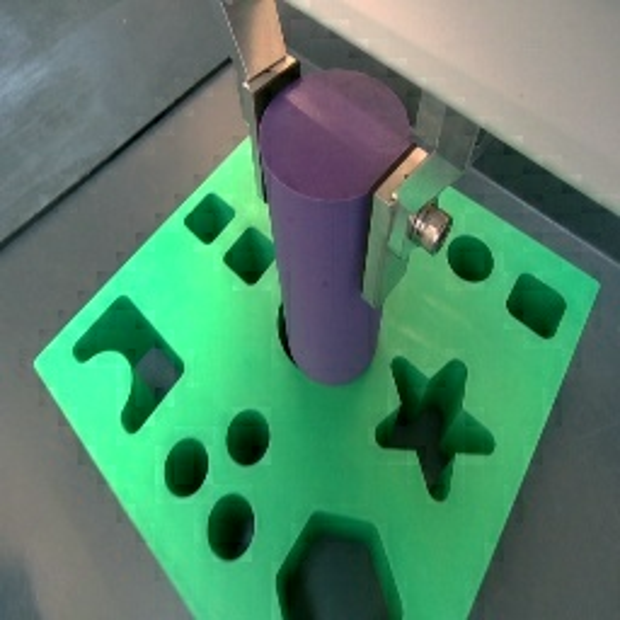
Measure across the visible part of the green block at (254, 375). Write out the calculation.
True size ≈ 24.2 cm
Edges: (86, 308), (520, 481)
Size in pixels = √((520 − 86)² + (481 − 308)²) = 467 px
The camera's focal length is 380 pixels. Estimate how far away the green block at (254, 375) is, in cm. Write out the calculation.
Depth = focal length × true size ÷ size in pixels = 380 × 24.2 ÷ 467 = 19.7 cm
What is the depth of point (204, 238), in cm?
26.8
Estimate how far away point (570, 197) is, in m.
0.275
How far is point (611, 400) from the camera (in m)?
0.232
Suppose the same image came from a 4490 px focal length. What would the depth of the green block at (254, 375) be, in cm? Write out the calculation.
Depth = focal length × true size ÷ size in pixels = 4490 × 24.2 ÷ 467 = 232.7 cm
